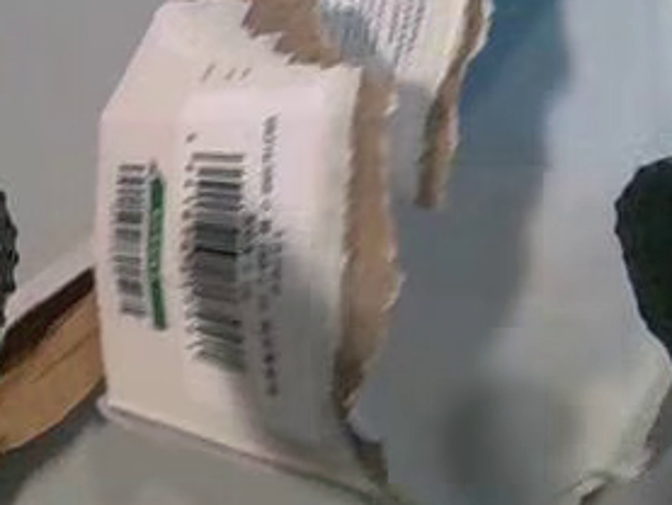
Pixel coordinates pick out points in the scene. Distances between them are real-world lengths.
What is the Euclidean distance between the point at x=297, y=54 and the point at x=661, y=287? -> 75 millimetres
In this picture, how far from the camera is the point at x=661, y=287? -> 101 millimetres
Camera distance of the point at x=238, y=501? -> 190 millimetres
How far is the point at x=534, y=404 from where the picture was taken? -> 164 millimetres
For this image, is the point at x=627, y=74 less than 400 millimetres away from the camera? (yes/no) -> yes
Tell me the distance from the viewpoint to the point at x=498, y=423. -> 166 millimetres
